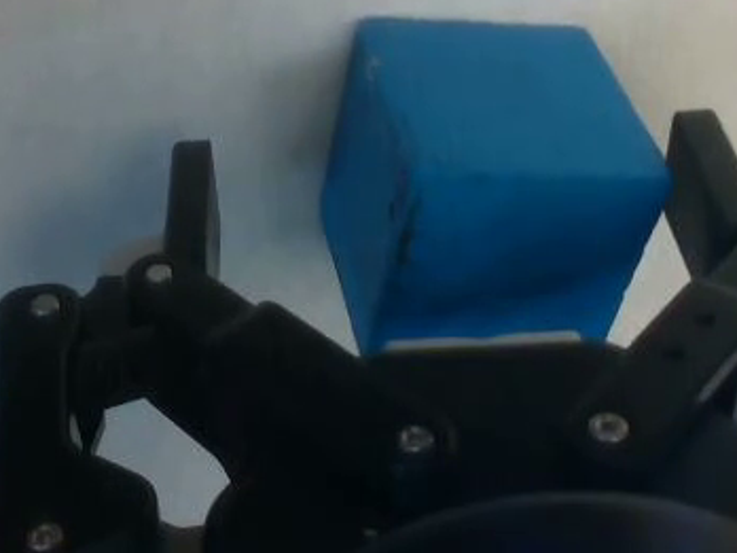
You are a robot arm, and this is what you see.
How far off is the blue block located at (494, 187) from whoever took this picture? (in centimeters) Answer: 22.3 cm
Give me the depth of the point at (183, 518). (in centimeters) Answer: 35.8 cm
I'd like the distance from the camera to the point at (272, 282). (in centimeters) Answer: 29.9 cm
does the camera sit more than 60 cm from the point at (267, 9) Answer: no
